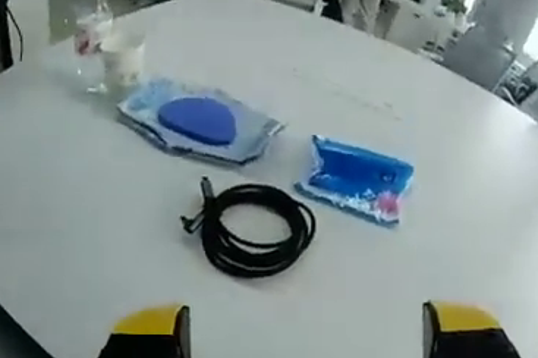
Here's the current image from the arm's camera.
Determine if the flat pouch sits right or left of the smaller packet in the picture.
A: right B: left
B
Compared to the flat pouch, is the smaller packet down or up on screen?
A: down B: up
A
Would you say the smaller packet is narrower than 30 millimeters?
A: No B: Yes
A
